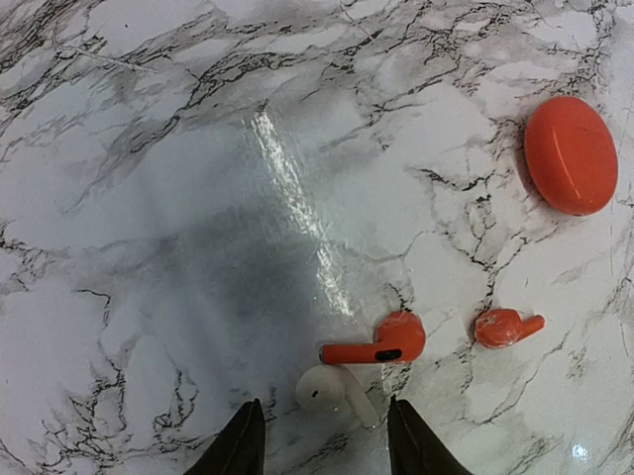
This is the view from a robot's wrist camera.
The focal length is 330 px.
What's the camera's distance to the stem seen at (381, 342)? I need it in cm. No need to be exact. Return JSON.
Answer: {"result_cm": 10}
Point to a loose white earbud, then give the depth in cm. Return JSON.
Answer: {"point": [332, 391], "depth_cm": 10}
